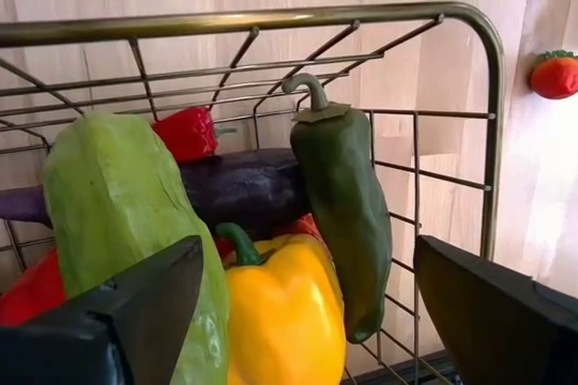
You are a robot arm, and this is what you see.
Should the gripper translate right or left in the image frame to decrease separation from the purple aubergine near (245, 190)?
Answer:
left
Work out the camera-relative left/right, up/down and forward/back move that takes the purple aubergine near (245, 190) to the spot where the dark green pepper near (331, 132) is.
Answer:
right by 0.040 meters, up by 0.025 meters, back by 0.035 meters
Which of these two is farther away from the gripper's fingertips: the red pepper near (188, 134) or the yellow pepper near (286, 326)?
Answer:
the red pepper
